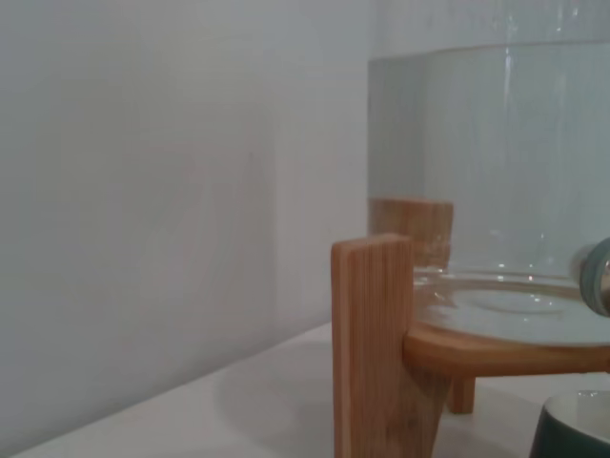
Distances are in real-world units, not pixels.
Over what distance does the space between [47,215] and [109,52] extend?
10.6cm

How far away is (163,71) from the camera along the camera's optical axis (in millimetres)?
389

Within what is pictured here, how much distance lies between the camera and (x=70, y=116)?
350 mm

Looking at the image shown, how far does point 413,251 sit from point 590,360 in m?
0.080

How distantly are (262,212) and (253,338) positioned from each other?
0.106 meters

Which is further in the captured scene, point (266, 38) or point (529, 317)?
point (266, 38)

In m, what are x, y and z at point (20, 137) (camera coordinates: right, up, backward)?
(-0.158, 0.053, -0.333)

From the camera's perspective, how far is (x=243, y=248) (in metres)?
0.462

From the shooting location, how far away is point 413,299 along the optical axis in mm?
258

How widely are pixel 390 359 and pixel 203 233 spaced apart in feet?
0.737

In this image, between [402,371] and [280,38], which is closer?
[402,371]

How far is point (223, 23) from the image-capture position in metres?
0.416

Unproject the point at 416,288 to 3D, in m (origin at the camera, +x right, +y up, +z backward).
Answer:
(0.053, -0.025, -0.259)

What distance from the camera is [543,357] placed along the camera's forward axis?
0.230 m

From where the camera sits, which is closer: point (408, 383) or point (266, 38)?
point (408, 383)

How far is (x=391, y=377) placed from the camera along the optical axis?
24.5cm

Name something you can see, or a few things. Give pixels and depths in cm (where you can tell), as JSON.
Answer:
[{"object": "wooden stand", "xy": [374, 344], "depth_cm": 23.8}, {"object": "black cup", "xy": [572, 432]}]

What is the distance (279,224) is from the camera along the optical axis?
486 mm
